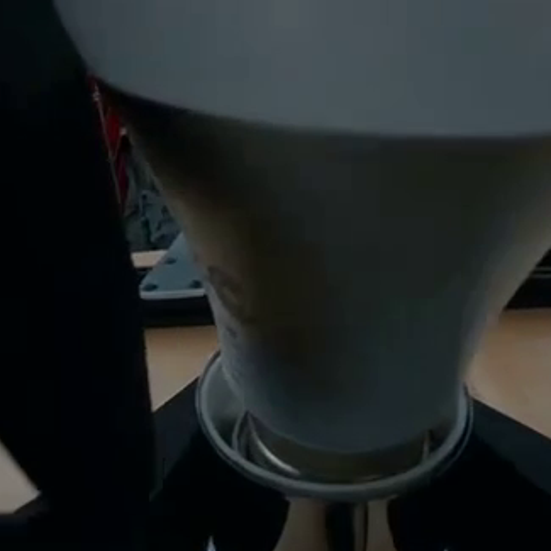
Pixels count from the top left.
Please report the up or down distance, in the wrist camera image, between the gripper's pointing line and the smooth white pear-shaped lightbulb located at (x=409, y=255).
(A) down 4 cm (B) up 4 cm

B

